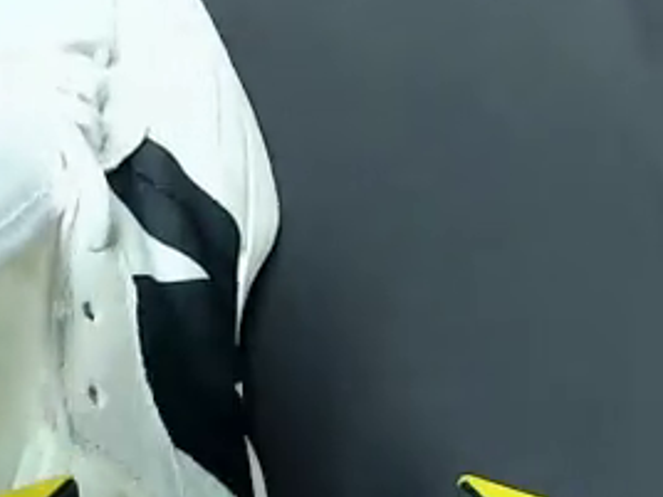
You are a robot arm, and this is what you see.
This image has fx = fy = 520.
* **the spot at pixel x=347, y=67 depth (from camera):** 0.203 meters
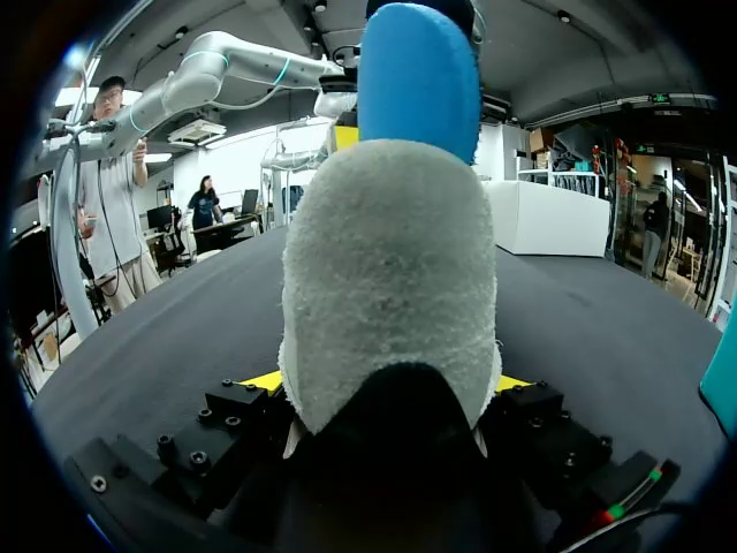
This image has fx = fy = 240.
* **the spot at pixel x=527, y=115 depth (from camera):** 3.286 meters
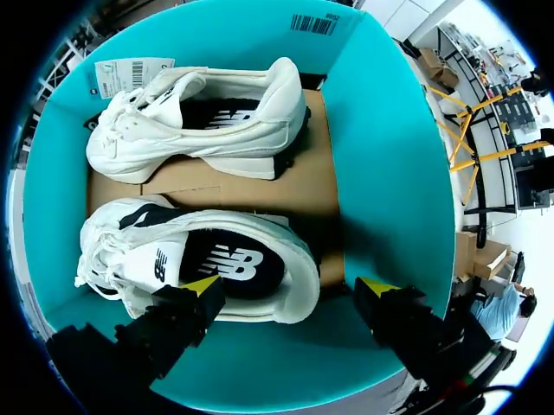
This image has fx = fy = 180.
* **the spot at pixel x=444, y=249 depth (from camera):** 0.075 meters
